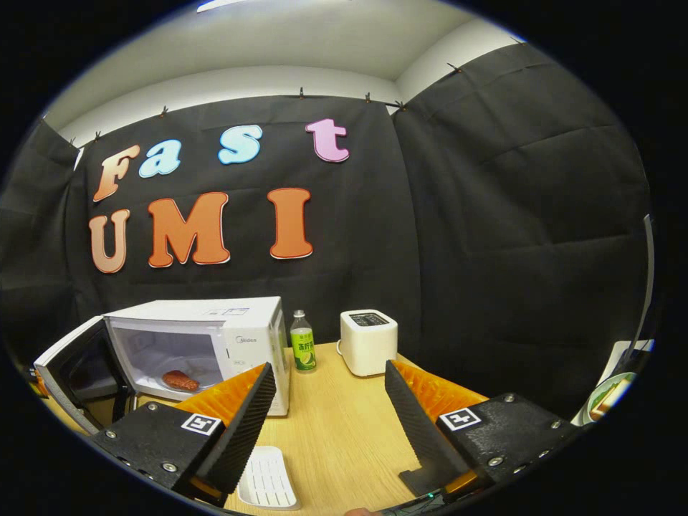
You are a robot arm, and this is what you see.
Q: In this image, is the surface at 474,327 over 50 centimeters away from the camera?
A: Yes
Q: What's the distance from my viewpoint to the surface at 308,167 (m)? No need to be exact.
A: 0.92 meters
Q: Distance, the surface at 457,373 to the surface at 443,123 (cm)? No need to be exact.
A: 129 centimeters
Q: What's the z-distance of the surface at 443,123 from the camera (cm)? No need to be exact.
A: 85 centimeters
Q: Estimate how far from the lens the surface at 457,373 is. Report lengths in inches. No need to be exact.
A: 31 inches
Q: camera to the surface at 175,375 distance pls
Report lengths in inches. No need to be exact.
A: 14 inches
